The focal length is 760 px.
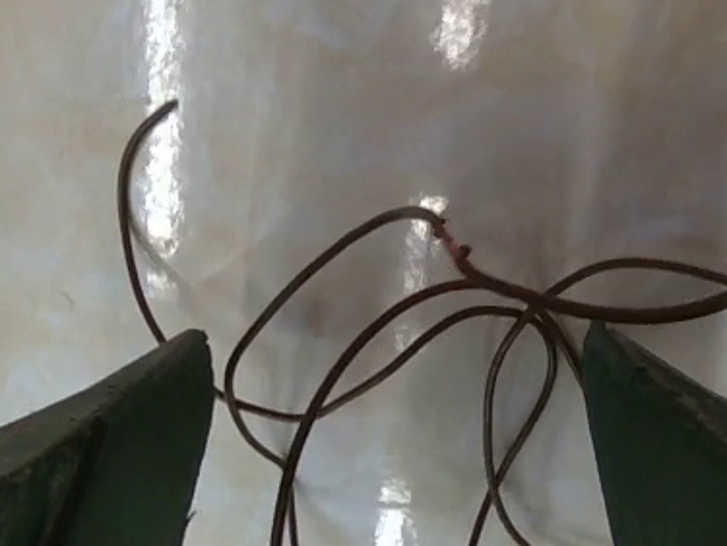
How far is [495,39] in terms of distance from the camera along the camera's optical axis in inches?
5.29

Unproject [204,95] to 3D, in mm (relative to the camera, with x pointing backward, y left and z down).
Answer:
(-154, 32, -36)

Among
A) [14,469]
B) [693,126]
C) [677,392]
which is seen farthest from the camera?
[693,126]

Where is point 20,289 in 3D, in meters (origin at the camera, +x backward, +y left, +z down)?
(-0.184, 0.080, 0.004)

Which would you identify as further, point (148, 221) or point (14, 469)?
point (148, 221)

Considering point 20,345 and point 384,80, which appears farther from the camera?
point 20,345

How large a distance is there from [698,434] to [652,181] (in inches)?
2.29

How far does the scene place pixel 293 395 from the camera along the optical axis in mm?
173

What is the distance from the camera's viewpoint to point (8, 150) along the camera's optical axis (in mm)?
171

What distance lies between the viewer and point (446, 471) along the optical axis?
16.9 cm

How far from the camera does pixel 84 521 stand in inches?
3.63

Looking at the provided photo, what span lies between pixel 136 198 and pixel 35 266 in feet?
0.109

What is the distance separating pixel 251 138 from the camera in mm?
154

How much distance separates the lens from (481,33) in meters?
0.135

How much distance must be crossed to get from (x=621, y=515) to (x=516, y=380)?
0.127ft

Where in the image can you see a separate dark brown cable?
(468, 266)

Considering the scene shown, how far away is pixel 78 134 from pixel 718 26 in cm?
12.9

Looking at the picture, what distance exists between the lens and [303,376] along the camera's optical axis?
6.72 inches
